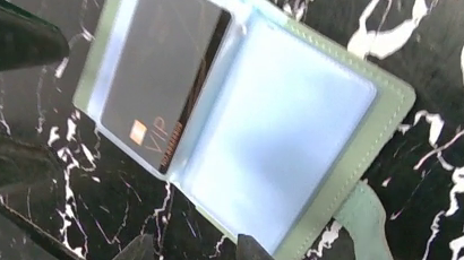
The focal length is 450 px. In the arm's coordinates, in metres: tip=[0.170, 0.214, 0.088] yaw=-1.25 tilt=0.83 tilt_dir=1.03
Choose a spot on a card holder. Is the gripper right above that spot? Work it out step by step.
Card holder: at (292, 118)
Going straight down, the gripper lands at: (279, 200)
Error right in the picture ≈ 0.005 m
Error up in the picture ≈ 0.037 m
Picture right, in the arm's axes = (cos(yaw), sin(yaw)) = (cos(-1.25), sin(-1.25)) = (0.315, -0.949)
Picture up, in the arm's axes = (-sin(yaw), cos(yaw)) = (0.949, 0.315)
Move = error right × picture right + error up × picture up = 0.005 × (0.315, -0.949) + 0.037 × (0.949, 0.315) = (0.037, 0.007) m
Goal = tip + move = (0.170, 0.214) + (0.037, 0.007) = (0.207, 0.221) m
Distance to move = √(0.037² + 0.007²) = 0.038 m
Lined up (within 0.02 m)? 0.038 ≥ 0.02, so no
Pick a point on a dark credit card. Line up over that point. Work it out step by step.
Dark credit card: at (177, 31)
Going straight down, the gripper lands at: (279, 200)
Error right in the picture ≈ -0.052 m
Error up in the picture ≈ 0.074 m
Picture right, in the arm's axes = (cos(yaw), sin(yaw)) = (cos(-1.25), sin(-1.25)) = (0.315, -0.949)
Picture up, in the arm's axes = (-sin(yaw), cos(yaw)) = (0.949, 0.315)
Move = error right × picture right + error up × picture up = -0.052 × (0.315, -0.949) + 0.074 × (0.949, 0.315) = (0.054, 0.073) m
Goal = tip + move = (0.170, 0.214) + (0.054, 0.073) = (0.224, 0.287) m
Distance to move = √(0.054² + 0.073²) = 0.091 m
Lined up to begin with (within 0.02 m)? 0.091 ≥ 0.02, so no
